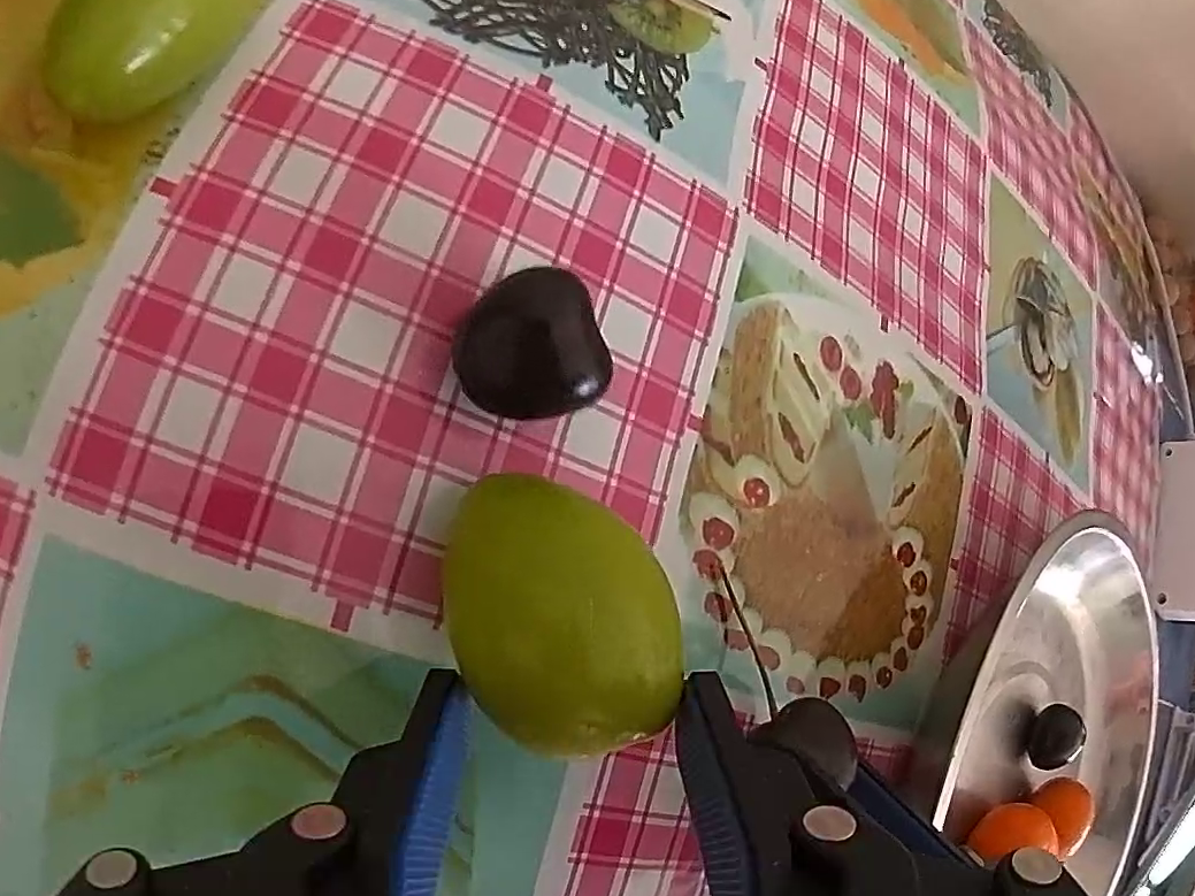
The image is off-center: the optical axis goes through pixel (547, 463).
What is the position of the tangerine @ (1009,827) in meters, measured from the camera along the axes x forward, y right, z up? (0.198, 0.160, -0.117)
